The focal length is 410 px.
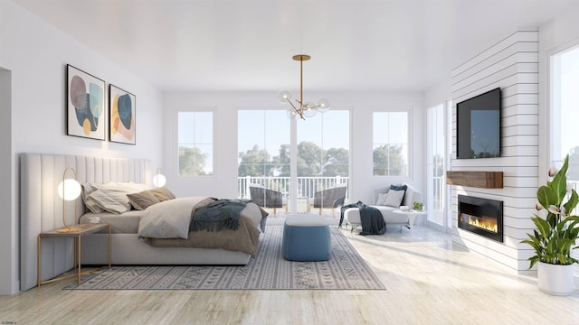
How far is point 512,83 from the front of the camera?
14.7 feet

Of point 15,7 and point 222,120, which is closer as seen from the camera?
point 15,7

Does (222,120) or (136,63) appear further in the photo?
(222,120)

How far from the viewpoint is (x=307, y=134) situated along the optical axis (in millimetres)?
8234

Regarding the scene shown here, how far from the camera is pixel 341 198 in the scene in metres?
7.91

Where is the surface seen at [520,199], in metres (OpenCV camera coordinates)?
(2.46, 0.40, 4.38)

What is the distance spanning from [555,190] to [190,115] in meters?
6.34

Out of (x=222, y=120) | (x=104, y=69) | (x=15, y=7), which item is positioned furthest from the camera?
(x=222, y=120)

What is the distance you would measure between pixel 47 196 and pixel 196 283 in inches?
66.7

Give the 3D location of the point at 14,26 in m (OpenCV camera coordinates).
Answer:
(-2.47, -1.22, 3.68)

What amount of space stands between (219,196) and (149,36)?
4.03 m

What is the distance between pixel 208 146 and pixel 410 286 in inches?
207

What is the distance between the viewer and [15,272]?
3709 mm

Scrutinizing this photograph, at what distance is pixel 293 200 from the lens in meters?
8.19

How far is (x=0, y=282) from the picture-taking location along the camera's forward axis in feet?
12.0

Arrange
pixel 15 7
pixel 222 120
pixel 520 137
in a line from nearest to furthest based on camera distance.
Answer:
pixel 15 7, pixel 520 137, pixel 222 120

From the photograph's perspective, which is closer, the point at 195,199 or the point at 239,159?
the point at 195,199

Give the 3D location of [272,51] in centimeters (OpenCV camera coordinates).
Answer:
(-21, -141, 523)

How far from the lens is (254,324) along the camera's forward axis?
2971mm

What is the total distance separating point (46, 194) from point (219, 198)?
418cm

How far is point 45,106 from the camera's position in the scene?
13.7ft

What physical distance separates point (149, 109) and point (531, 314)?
634 cm

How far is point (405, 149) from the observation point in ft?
27.0
